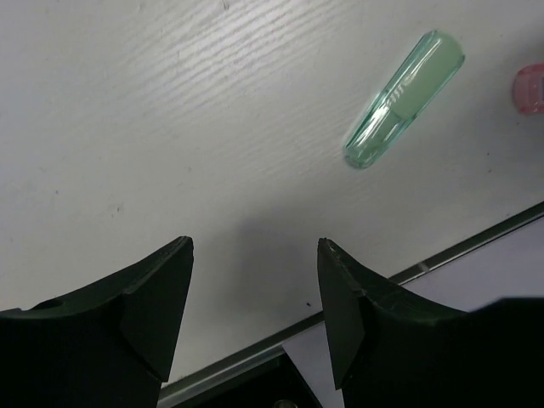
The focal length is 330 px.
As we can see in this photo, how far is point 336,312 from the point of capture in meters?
0.107

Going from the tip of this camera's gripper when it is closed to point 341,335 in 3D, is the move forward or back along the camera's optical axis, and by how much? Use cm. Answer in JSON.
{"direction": "back", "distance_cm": 4.9}

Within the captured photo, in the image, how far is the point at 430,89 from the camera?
0.619ft

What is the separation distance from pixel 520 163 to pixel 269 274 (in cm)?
17.6

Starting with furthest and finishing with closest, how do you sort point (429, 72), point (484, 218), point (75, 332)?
1. point (484, 218)
2. point (429, 72)
3. point (75, 332)

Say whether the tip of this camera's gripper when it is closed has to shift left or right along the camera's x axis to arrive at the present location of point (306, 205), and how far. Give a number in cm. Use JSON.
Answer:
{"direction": "right", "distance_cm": 3.2}

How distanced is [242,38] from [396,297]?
171mm

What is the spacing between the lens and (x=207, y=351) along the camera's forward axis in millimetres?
249

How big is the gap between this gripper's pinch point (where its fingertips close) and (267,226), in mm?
73

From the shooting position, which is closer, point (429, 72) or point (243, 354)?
point (429, 72)

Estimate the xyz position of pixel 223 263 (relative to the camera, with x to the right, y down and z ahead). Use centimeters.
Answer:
(-2.9, 3.9, 23.0)

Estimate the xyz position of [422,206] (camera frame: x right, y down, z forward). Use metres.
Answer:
(0.102, -0.001, 0.217)

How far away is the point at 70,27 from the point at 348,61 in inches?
6.46

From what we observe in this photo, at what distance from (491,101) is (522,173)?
52mm

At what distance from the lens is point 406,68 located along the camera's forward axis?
18.9cm

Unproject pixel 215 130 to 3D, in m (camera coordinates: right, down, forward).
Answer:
(-0.031, -0.048, 0.207)

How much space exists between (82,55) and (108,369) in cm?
19.2

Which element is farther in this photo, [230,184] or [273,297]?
[273,297]

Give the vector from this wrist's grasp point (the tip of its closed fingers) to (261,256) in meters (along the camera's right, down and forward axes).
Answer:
(0.002, 0.017, 0.079)

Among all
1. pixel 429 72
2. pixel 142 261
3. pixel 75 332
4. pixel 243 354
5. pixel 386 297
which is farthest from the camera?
pixel 243 354

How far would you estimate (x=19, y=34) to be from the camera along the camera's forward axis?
0.195 m

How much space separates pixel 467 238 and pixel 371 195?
0.241 ft

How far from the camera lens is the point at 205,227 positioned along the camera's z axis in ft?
0.733

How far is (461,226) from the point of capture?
0.723ft

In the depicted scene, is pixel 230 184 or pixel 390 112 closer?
pixel 390 112

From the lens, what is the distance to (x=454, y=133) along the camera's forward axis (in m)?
0.205

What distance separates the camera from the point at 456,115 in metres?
0.202
